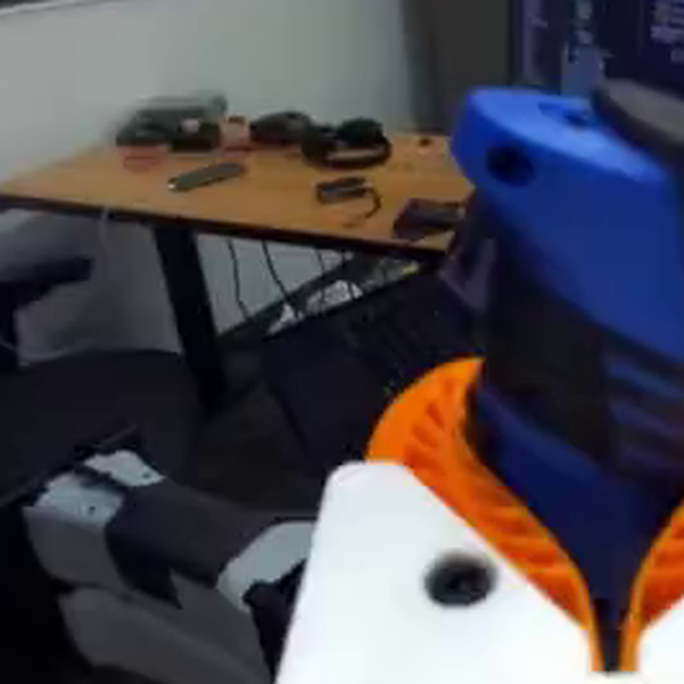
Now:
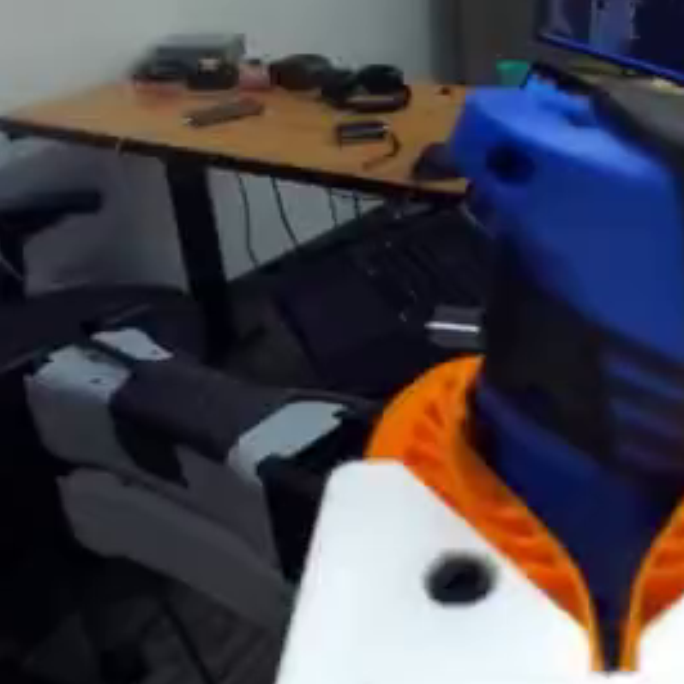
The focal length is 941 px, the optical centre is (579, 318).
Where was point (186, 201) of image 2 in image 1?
[175, 265]
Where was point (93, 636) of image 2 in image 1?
out of view
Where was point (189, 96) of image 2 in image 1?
[172, 159]
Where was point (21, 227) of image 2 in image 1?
[12, 301]
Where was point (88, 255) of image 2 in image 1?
[80, 319]
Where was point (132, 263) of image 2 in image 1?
[124, 328]
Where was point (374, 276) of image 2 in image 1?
[358, 347]
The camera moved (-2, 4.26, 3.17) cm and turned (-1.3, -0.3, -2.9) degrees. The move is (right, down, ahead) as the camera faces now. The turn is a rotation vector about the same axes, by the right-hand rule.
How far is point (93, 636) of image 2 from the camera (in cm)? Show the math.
Same point in image 1: out of view, so can't triangulate
Depth ≈ 161.8 cm
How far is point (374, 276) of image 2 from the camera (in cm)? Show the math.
Same point in image 1: (358, 347)
Lens distortion: small
Corrected for the turn = (358, 347) rotated by (1.3, 0.3, 2.9) degrees = (363, 315)
Disparity in y = 315 - 276 = 39 px
Pixels from centre = 315 - 318 = -3 px
Depth = (focal length × move down - pixels from centre × move ahead) / disparity = (941 × 4.26 - (-3) × 3.17) / 39 = (4008.66 - (-9.51)) / 39 = 4018.17 / 39 = 103.0 cm
